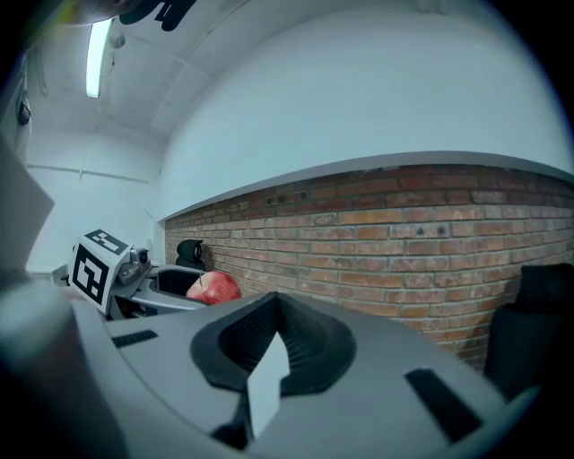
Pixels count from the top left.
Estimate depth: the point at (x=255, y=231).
71.9 cm or so.
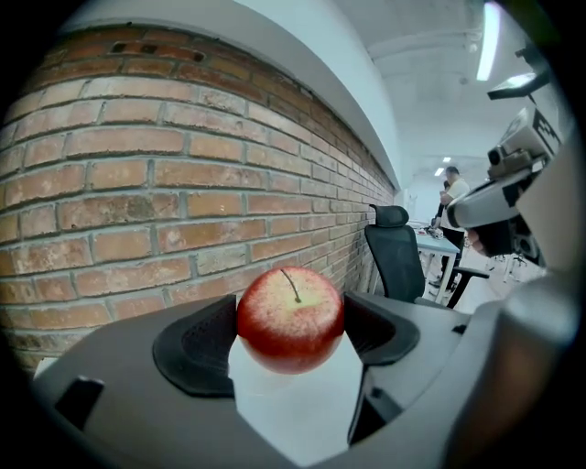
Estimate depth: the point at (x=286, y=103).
31.8 cm or so.
